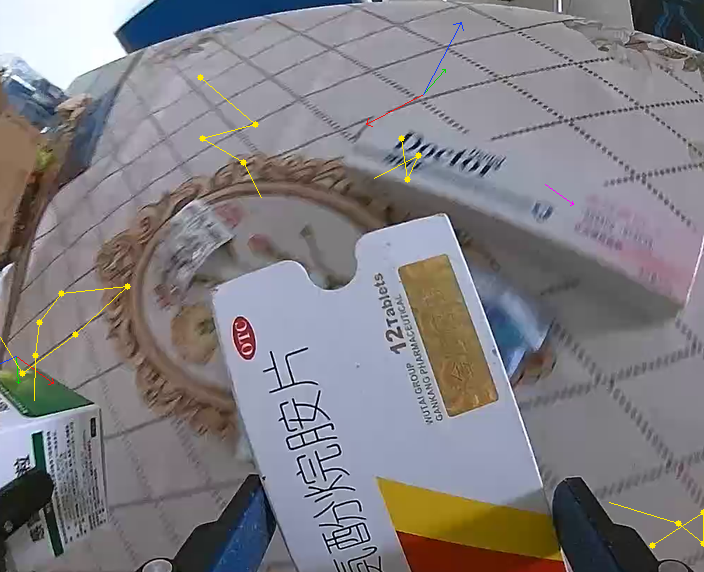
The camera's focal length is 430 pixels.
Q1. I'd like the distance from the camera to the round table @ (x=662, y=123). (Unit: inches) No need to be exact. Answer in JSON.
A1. {"answer_in": 9}

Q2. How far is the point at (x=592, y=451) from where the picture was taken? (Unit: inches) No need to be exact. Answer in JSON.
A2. {"answer_in": 7}

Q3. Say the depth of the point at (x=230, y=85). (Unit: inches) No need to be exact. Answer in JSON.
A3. {"answer_in": 15}

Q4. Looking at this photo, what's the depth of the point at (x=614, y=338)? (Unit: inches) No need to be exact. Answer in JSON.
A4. {"answer_in": 7}

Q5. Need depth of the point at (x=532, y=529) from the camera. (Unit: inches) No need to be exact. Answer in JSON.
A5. {"answer_in": 4}

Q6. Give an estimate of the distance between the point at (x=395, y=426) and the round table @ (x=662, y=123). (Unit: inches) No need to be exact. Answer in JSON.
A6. {"answer_in": 10}

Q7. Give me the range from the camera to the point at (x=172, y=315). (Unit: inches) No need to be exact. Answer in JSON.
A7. {"answer_in": 12}

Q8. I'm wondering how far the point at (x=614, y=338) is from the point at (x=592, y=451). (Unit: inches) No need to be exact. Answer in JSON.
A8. {"answer_in": 2}

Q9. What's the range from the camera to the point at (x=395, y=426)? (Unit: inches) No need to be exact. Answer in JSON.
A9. {"answer_in": 4}

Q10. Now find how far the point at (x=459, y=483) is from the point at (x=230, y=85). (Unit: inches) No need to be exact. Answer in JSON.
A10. {"answer_in": 16}

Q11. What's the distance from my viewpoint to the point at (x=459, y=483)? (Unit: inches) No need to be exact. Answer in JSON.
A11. {"answer_in": 4}

